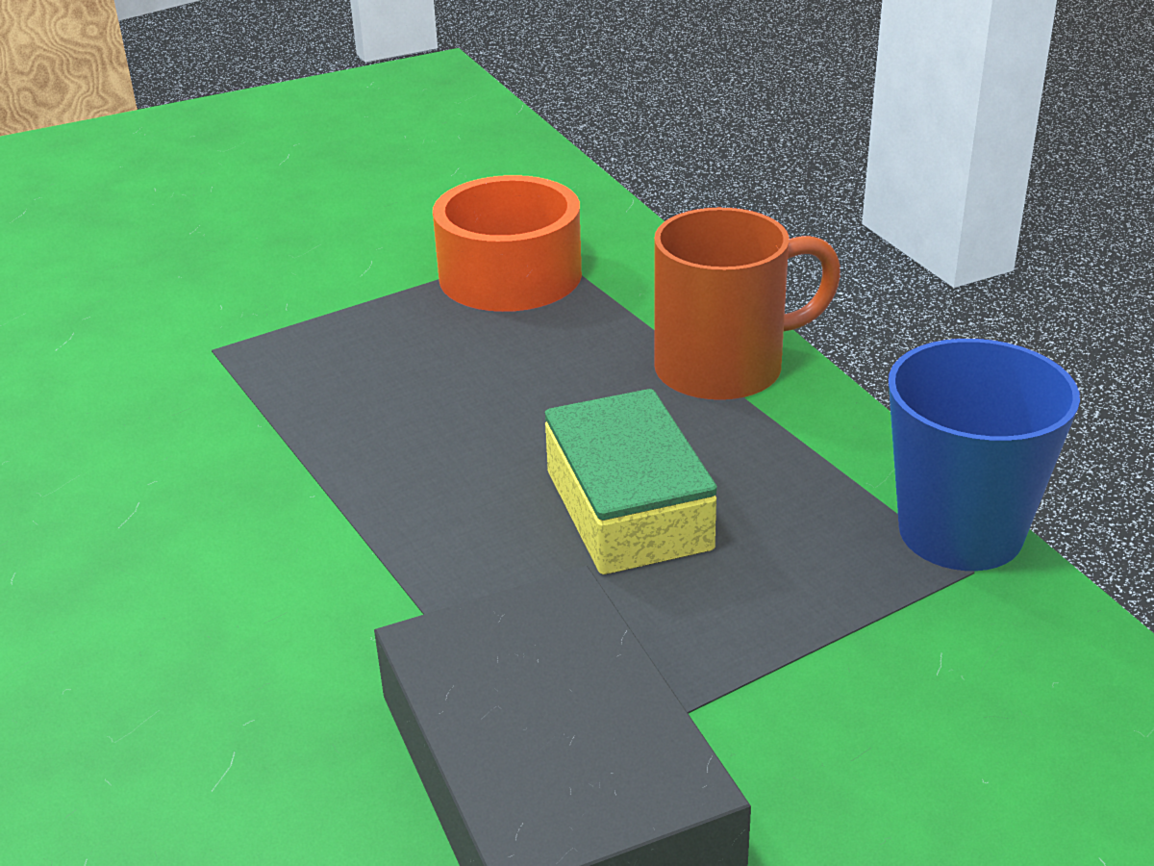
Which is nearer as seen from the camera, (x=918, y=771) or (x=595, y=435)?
(x=918, y=771)

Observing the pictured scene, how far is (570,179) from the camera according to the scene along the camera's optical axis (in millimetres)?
1056

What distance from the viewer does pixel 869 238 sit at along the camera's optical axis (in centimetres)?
239.9

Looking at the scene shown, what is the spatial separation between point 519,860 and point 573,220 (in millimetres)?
476

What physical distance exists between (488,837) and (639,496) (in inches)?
8.14

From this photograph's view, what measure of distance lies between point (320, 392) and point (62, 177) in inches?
14.94

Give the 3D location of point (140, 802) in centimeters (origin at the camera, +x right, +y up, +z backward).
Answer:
(-17.5, -14.8, -59.2)

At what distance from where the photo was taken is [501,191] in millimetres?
947

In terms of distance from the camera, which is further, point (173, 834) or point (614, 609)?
point (614, 609)

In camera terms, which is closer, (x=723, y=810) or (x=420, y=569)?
(x=723, y=810)

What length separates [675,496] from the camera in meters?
0.681

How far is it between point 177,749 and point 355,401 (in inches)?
10.28

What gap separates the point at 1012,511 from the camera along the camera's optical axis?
2.186 feet

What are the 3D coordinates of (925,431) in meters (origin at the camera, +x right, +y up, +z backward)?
(0.153, 0.001, -0.648)

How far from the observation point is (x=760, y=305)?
2.584 ft

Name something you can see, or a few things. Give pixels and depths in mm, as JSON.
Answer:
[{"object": "cup", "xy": [971, 475], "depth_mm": 650}, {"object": "mug", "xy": [728, 306], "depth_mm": 782}]

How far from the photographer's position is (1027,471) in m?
0.649

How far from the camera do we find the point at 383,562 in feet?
2.325
